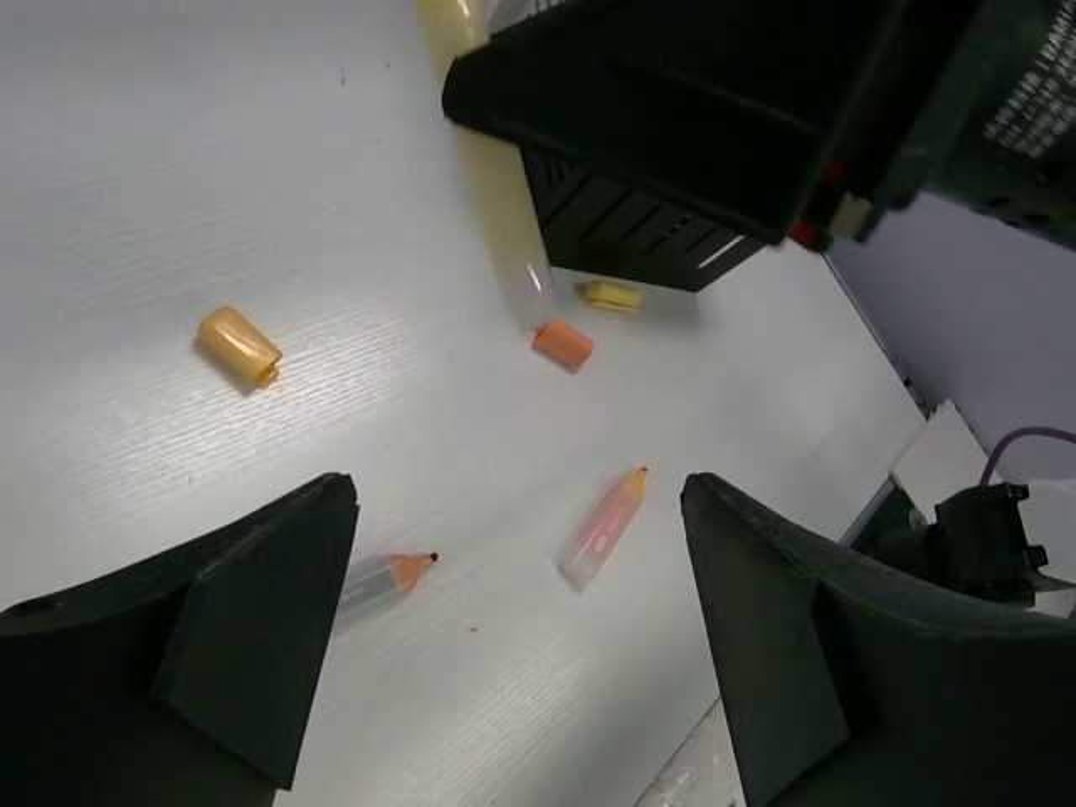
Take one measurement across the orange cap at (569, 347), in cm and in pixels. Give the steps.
True size ≈ 4.1 cm
Opposite edges: (538, 329), (588, 358)
Size in the image = sqrt((588 - 538)^2 + (358 - 329)^2) = 58 px
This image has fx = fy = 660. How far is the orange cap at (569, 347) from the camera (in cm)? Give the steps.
Depth = focal length * true size / size in the image = 660 * 4.1 / 58 = 46.7 cm
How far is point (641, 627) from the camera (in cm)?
43.1
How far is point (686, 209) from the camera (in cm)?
14.6
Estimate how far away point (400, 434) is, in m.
0.389
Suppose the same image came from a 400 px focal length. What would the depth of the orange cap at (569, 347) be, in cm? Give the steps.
Depth = focal length * true size / size in the image = 400 * 4.1 / 58 = 28.3 cm
